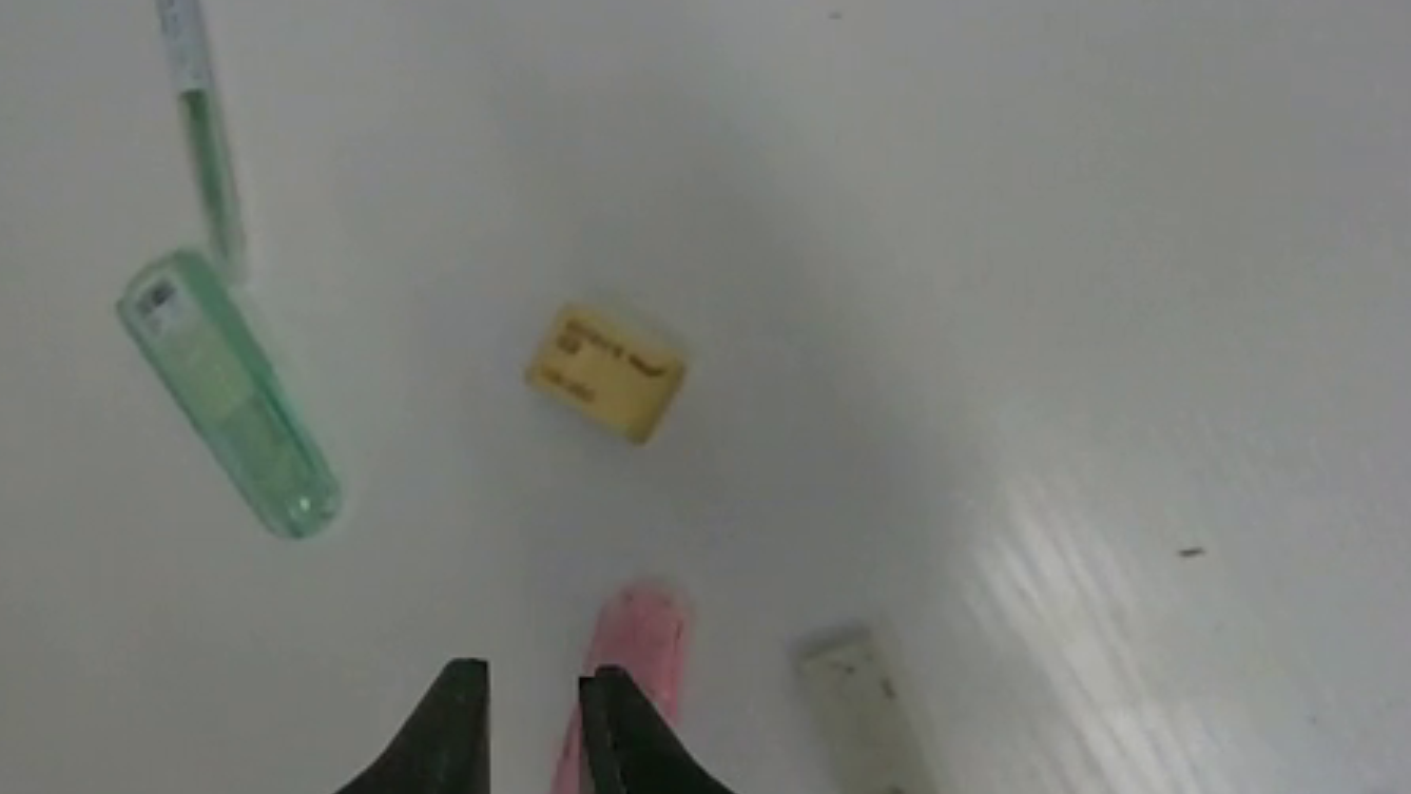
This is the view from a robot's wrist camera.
compared to the paler eraser at (884,754), the pink marker at (634,637) is more to the left in this shot.
In the image, the green pen at (185,7) is, relative to the pink marker at (634,637), on the left.
from the camera's view, the light green-blue marker at (232,397) is, relative to the pink marker at (634,637), on the left.
To place the tan eraser at (605,368) at the green pen at (185,7), the robot would have to move it horizontally to the left in the image.
The light green-blue marker at (232,397) is the target; the vertical direction the pink marker at (634,637) needs to travel in the image is up.
The way the green pen at (185,7) must go, vertically in the frame, to land at the tan eraser at (605,368) is down.
Vertical direction in the photo, the paler eraser at (884,754) to the light green-blue marker at (232,397): up.
